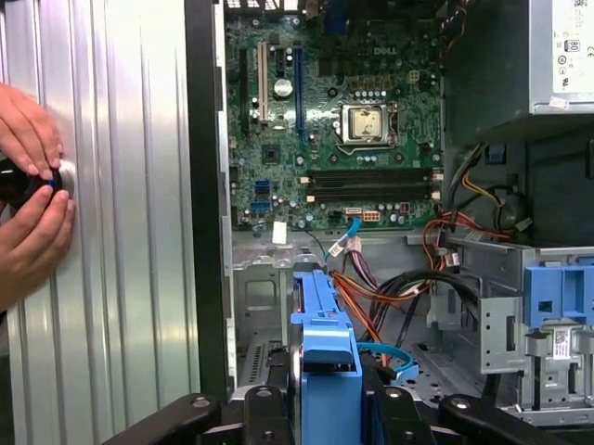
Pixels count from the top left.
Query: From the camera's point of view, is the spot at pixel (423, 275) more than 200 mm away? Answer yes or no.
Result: Yes
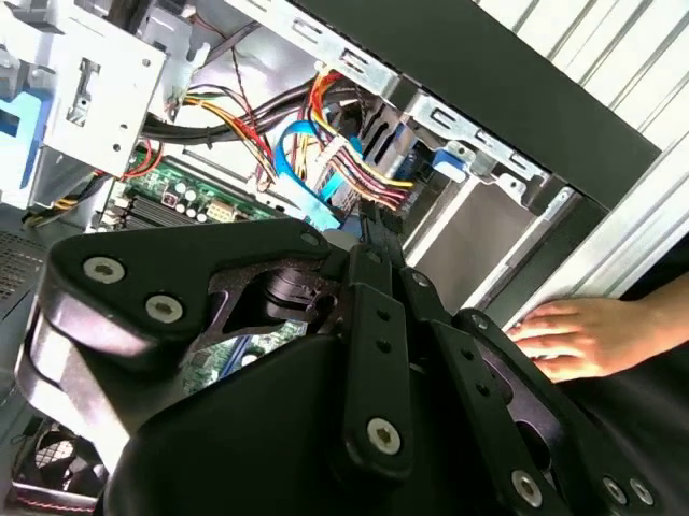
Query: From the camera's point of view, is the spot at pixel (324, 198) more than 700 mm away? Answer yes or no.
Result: No
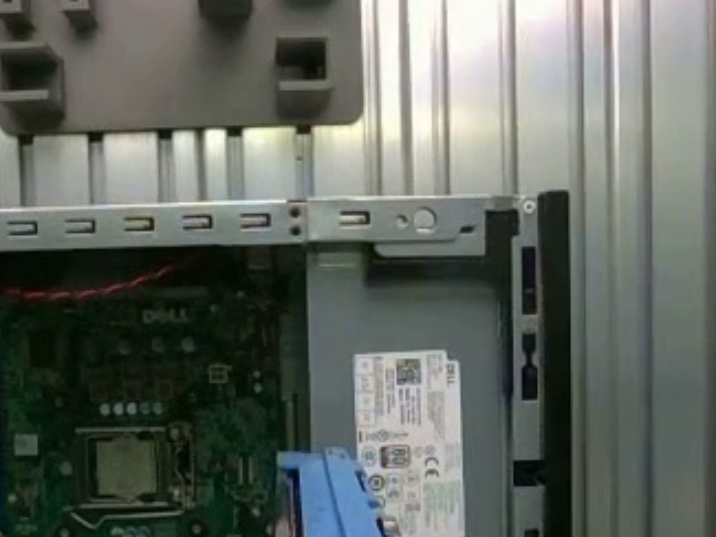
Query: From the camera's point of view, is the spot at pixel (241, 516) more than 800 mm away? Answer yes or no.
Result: No
